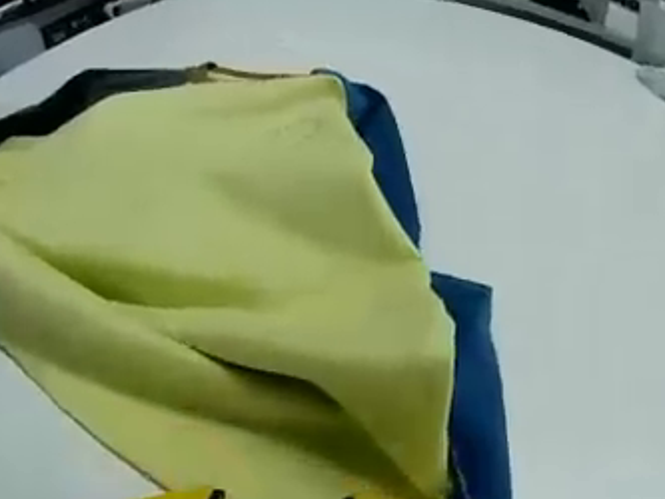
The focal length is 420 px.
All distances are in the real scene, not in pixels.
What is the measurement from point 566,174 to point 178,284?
268 millimetres

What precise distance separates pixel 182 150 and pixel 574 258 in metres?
0.231

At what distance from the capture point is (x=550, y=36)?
711mm

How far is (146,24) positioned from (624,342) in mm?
780

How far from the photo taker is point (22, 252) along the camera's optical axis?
15.4 cm

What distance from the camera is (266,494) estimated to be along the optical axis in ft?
0.368

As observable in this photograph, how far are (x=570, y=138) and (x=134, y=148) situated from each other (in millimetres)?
345

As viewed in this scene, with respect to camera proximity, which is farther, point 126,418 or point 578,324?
point 578,324

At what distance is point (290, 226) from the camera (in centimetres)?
17.0

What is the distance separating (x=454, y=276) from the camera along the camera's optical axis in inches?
6.77

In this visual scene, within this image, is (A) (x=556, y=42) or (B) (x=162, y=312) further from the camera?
(A) (x=556, y=42)

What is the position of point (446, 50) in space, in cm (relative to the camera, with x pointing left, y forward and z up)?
(-14.8, 47.6, 25.0)

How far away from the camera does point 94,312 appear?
13.8 centimetres

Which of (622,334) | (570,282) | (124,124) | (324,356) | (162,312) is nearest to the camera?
(324,356)

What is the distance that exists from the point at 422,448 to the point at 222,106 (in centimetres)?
27.0

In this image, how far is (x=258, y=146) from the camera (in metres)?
0.242

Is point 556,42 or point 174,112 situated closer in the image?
point 174,112

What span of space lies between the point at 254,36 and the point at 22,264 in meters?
0.446

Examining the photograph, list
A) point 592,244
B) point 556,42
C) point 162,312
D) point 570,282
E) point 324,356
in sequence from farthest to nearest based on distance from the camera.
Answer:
point 556,42 > point 592,244 > point 570,282 > point 162,312 > point 324,356

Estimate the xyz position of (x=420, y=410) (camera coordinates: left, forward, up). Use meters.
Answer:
(-0.025, 0.108, -0.043)

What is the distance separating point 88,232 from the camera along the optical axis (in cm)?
16.6

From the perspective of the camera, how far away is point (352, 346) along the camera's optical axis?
4.58 inches

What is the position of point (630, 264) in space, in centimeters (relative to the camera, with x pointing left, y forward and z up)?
(-18.0, 20.7, -0.2)
